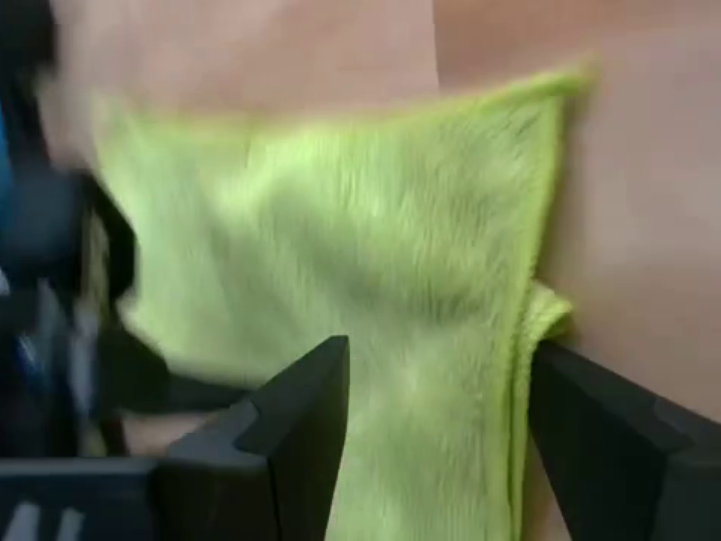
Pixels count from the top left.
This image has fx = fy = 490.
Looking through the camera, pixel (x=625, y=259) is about 96 mm away.
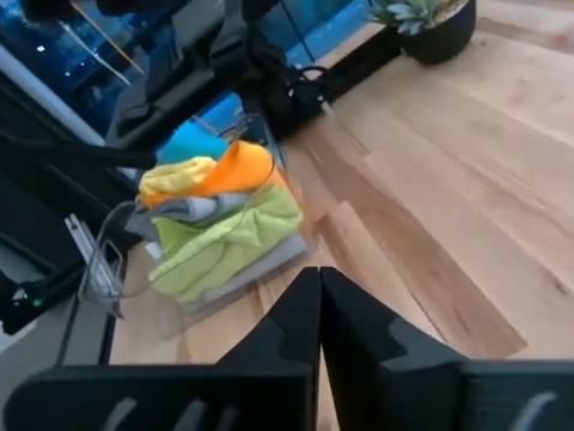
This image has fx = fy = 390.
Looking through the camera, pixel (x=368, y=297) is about 83 mm away.
